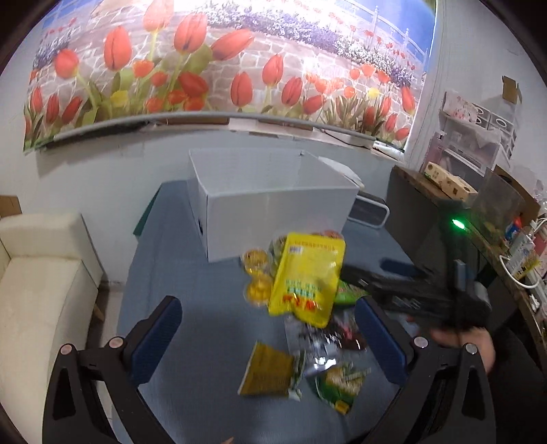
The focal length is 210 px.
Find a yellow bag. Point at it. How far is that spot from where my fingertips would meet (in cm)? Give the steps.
Where the fingertips would meet: pixel (269, 290), depth ≈ 13.1 cm
Yellow bag: pixel (308, 273), depth ≈ 27.6 cm
Forward = object depth - fingertip depth = 27.6 - 13.1 = 14.5 cm
Right of the fingertips ≈ 5.2 cm
Down from the fingertips ≈ 1.6 cm
Straight-line distance = √(forward² + right² + down²) = √(14.5² + 5.2² + 1.6²) = 15.5 cm
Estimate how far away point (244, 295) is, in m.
0.286
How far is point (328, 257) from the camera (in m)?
0.283
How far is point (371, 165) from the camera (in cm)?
71.8
